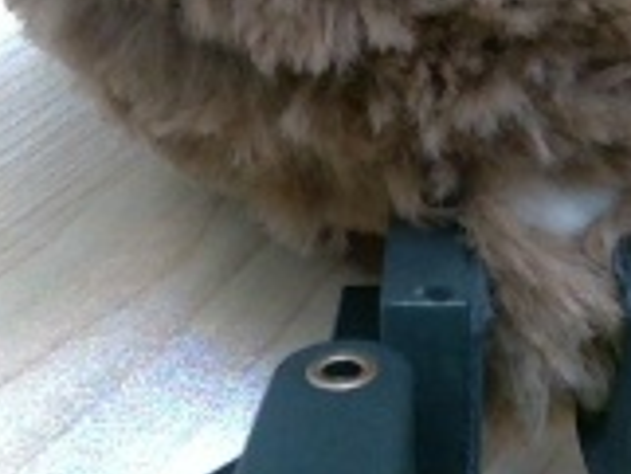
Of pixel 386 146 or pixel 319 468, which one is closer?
pixel 319 468

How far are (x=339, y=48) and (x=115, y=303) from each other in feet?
0.205

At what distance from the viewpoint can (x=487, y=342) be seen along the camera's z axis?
0.086 metres

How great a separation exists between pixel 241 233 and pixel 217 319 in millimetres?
14

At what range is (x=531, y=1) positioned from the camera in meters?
0.075

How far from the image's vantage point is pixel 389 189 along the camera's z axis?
90 mm

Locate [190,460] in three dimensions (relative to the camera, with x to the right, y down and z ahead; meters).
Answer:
(-0.016, 0.029, 0.115)

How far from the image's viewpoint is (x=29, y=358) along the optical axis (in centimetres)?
12.4

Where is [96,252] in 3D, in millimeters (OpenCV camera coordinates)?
(-31, 2, 132)

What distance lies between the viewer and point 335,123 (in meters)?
0.086

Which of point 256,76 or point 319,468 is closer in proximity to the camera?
point 319,468

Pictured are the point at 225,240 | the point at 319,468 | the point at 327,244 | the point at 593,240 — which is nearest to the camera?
the point at 319,468

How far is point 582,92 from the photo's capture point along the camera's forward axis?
0.079 meters

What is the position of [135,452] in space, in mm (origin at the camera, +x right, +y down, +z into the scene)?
(-23, 28, 116)

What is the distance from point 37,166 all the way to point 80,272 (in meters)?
0.021

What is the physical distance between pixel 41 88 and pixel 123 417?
0.059 meters

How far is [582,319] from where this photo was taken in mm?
82

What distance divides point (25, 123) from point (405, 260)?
8.3cm

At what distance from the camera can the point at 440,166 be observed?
0.086 meters

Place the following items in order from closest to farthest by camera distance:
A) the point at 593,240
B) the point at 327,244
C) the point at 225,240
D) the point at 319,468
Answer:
the point at 319,468 < the point at 593,240 < the point at 327,244 < the point at 225,240

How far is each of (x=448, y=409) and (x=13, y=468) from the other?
0.209 ft

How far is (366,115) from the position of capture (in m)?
0.085

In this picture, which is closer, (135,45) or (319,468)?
(319,468)
